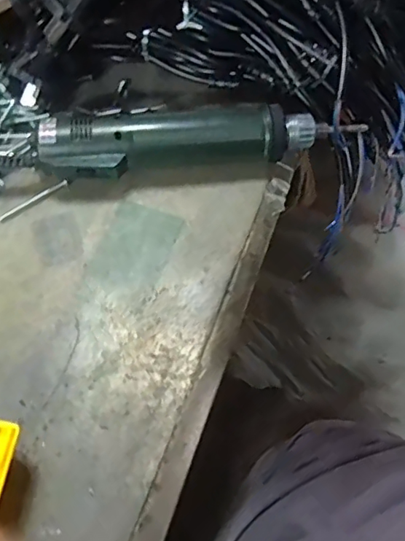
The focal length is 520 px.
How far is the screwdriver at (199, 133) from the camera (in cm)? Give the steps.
Opposite edges: (37, 150), (332, 131)
Real size across the view ≈ 22.2 cm
Apparent size = √((332 − 37)² + (150 − 131)²) = 296 px
Depth = focal length × real size ÷ apparent size = 520 × 22.2 ÷ 296 = 39.0 cm
